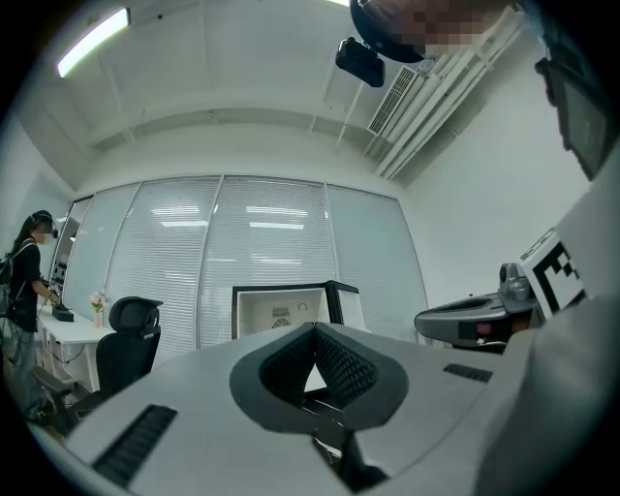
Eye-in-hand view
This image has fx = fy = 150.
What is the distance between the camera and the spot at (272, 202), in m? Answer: about 1.352 m
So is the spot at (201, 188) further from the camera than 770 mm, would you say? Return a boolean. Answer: true
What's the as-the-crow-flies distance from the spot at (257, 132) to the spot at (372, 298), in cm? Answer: about 256.4 cm
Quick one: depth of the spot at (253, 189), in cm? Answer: about 136.0 cm
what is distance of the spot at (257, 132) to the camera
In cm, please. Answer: about 169.9 cm
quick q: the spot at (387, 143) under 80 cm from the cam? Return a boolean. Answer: false
